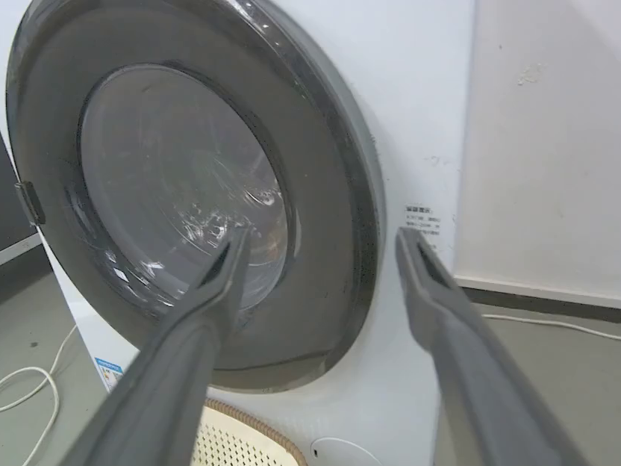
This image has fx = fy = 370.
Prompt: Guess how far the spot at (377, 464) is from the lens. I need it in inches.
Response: 19.9 in.

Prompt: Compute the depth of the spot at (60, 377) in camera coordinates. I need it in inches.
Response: 33.1 in.

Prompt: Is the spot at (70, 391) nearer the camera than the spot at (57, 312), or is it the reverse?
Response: The spot at (70, 391).

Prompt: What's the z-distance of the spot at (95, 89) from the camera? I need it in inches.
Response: 15.7 in.

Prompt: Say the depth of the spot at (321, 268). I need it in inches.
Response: 13.3 in.

